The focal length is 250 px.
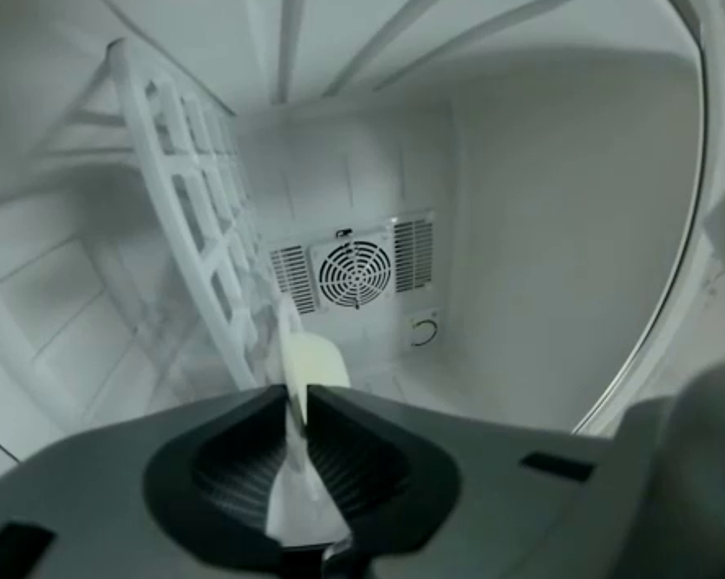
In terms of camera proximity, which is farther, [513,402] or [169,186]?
[513,402]

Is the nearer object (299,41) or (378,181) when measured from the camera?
(299,41)

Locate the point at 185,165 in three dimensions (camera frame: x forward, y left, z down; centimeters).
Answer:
(7.0, 6.5, -4.7)

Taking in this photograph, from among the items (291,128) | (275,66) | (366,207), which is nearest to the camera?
(275,66)

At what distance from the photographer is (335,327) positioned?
1.020ft

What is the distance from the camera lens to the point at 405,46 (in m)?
0.08

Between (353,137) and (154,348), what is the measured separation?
313 millimetres

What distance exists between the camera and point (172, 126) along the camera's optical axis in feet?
0.18

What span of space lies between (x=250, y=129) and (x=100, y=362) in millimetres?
249

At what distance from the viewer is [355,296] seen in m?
0.29

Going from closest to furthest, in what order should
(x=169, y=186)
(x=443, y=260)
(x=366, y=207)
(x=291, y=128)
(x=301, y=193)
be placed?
1. (x=169, y=186)
2. (x=291, y=128)
3. (x=301, y=193)
4. (x=366, y=207)
5. (x=443, y=260)

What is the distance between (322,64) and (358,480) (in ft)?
0.57

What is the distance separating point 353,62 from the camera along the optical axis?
0.10 meters

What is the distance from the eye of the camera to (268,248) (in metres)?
0.23

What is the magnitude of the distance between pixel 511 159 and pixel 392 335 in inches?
9.79

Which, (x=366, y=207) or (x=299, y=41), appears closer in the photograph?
(x=299, y=41)

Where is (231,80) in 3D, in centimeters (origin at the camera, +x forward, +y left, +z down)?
(7.8, 5.5, -9.6)

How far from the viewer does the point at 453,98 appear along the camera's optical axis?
0.668 ft

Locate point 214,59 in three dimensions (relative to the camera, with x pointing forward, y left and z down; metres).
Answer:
(0.054, 0.047, -0.082)

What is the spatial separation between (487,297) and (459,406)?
14.6 centimetres

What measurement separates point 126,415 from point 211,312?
0.20 metres

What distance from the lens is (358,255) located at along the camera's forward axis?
258 mm

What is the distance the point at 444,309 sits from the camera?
348mm
